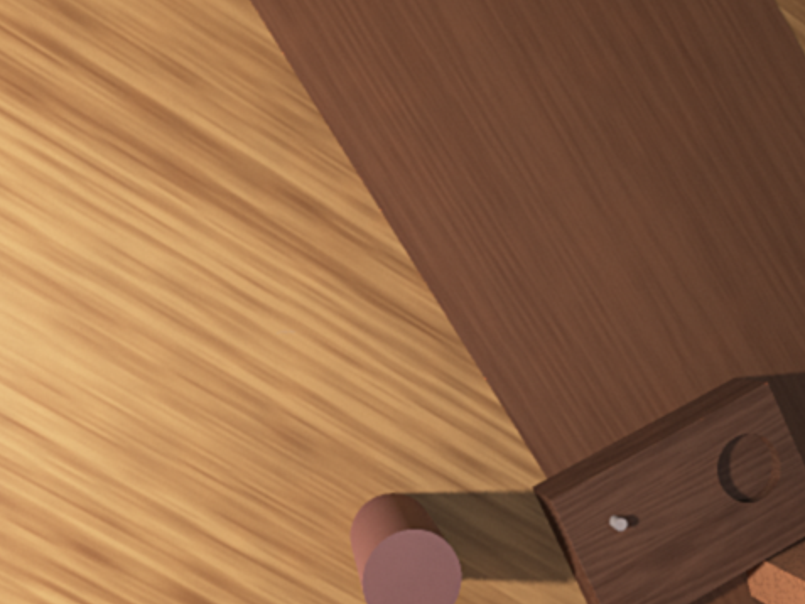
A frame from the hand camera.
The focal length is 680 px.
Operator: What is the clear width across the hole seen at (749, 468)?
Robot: 1.5 inches
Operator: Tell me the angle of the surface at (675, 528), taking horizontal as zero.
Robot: 0°
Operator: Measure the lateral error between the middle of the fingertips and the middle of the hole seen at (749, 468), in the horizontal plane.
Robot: 9.3 inches
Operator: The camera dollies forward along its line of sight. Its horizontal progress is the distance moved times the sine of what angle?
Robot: 9°
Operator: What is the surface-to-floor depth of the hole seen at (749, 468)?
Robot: 0.3 inches
